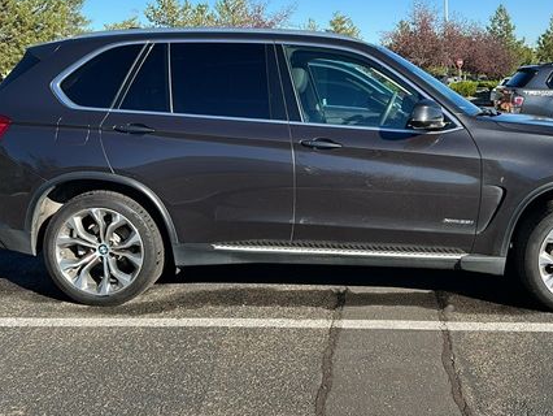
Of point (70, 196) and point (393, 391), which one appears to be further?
point (70, 196)

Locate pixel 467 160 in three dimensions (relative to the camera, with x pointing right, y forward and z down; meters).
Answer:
(1.25, 3.56, -0.31)

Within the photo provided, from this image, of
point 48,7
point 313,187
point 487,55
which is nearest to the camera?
point 313,187

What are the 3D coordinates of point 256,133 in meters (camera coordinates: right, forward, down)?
(-0.13, 3.77, -0.50)

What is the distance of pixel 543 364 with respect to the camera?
3.06 metres

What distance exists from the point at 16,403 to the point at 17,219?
1.56m

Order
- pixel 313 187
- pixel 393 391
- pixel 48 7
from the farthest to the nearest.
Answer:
1. pixel 48 7
2. pixel 313 187
3. pixel 393 391

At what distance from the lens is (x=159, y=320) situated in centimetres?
382

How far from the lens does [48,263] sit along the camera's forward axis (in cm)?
408

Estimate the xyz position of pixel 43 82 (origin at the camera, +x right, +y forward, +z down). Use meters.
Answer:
(-1.62, 4.07, -0.88)

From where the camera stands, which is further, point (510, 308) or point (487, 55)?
point (487, 55)

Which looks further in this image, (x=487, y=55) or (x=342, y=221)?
(x=487, y=55)

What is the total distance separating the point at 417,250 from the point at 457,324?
0.54 m

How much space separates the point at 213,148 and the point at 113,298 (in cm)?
126

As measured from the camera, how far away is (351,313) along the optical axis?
3.81m

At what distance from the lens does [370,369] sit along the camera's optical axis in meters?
3.08

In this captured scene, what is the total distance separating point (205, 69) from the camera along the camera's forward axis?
3.95 metres

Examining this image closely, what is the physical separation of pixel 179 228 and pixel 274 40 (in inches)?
57.6

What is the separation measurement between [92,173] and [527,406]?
302 cm

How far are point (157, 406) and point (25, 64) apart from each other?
271 centimetres

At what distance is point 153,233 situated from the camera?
3.97 meters

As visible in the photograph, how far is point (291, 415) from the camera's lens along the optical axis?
8.91 feet

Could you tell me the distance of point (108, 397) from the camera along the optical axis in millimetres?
2941
